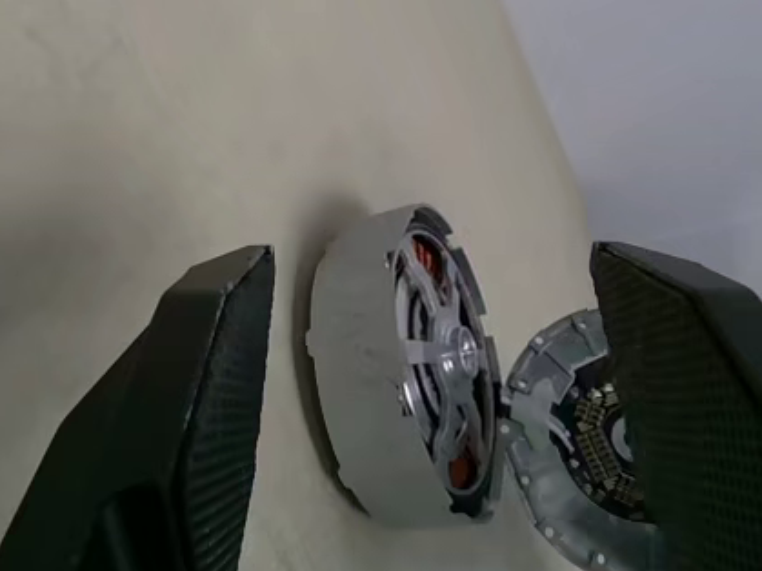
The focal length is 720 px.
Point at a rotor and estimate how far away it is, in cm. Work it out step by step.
Position in the image: (441, 351)
Endpoints: (372, 215), (439, 524)
Apparent size = √((439 - 372)² + (524 - 215)²) = 316 px
True size ≈ 8.7 cm
Depth = focal length × true size / apparent size = 720 × 8.7 / 316 = 19.8 cm
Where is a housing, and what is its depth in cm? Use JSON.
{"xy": [401, 391], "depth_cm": 17.7}
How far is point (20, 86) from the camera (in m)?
0.127
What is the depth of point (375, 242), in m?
0.203
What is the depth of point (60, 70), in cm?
13.6
